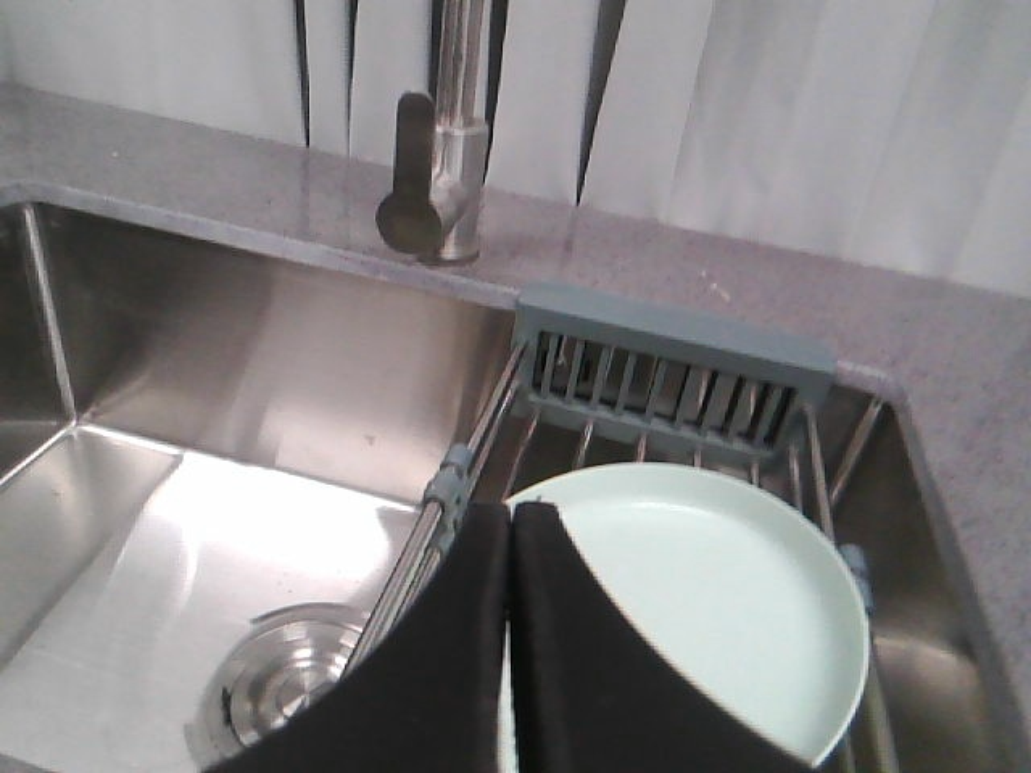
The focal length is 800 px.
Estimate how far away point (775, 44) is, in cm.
55.7
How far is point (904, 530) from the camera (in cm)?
39.7
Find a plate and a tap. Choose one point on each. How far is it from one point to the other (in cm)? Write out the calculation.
Plate: pixel (738, 591), depth ~ 35.8 cm
Tap: pixel (427, 218), depth ~ 46.6 cm
Gap across the image ~ 24.0 cm
Depth gap = 46.6 - 35.8 = 10.8 cm
Total distance = sqrt(gap across the image**2 + depth gap**2) = sqrt(24.0**2 + 10.8**2) = 26.3 cm
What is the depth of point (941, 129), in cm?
55.6
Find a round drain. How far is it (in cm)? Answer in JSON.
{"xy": [295, 653], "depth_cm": 51.1}
